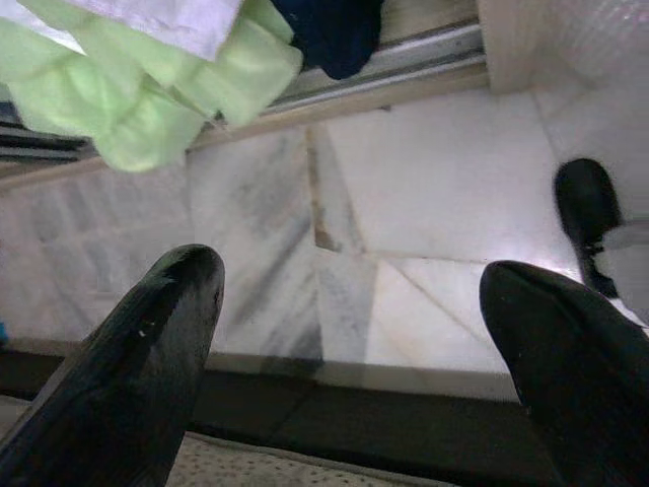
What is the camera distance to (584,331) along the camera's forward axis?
67 millimetres

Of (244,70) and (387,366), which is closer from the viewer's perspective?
(244,70)

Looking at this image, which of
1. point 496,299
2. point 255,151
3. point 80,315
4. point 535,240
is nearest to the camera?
point 496,299

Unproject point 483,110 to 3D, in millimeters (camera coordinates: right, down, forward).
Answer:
(220, -190, 581)

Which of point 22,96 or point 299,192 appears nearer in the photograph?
point 22,96

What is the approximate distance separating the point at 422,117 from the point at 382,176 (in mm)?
105

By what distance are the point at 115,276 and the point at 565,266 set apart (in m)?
0.867

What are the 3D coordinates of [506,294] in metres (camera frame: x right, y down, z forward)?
(0.040, 0.011, 0.091)

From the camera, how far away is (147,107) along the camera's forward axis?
39.3 cm

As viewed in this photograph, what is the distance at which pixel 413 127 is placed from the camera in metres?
0.624

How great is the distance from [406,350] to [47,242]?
2.901ft

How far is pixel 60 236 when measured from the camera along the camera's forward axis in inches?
38.09

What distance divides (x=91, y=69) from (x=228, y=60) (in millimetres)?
123

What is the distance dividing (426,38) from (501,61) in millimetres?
84

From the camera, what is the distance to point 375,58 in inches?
18.52

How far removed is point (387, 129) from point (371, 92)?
7.7 cm

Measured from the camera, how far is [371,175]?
0.660 m

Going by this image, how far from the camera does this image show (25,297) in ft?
3.534

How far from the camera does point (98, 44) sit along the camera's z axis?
30.1cm

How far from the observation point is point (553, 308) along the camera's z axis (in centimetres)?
7.4

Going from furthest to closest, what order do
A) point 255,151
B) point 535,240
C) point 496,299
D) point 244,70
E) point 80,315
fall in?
point 80,315 > point 255,151 > point 535,240 > point 244,70 > point 496,299

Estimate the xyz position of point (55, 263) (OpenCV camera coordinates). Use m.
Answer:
(-0.655, 0.044, 0.995)

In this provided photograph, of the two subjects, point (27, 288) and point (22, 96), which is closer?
point (22, 96)
